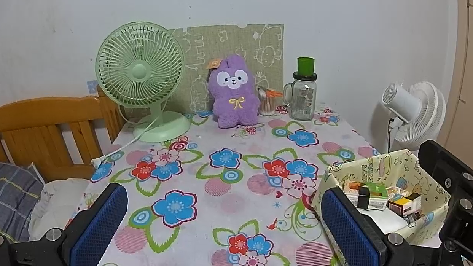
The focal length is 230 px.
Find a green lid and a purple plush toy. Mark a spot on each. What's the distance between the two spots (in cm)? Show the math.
Green lid: pixel (305, 67), depth: about 63.6 cm
Purple plush toy: pixel (234, 92), depth: about 66.6 cm
Gap in the image plane: about 22.0 cm
Depth gap = 66.6 - 63.6 = 3.0 cm
Straight-line distance = sqrt(gap in the image plane^2 + depth gap^2) = sqrt(22.0^2 + 3.0^2) = 22.2 cm
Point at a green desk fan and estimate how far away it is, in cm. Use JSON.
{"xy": [144, 85], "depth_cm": 52.4}
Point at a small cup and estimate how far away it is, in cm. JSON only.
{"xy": [266, 104], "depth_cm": 72.8}
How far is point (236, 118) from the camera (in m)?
0.670
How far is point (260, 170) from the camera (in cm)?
49.2
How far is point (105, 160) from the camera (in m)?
0.549
